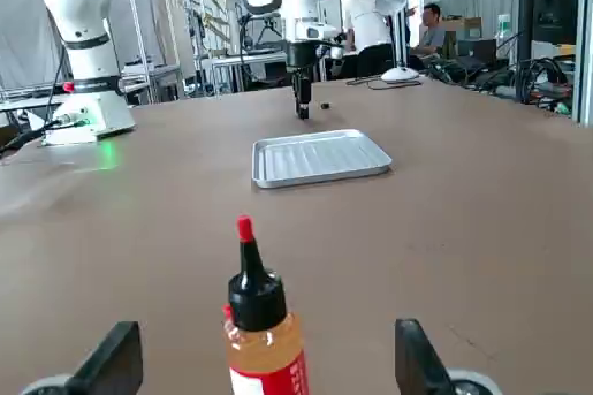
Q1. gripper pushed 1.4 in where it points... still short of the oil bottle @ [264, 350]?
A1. no

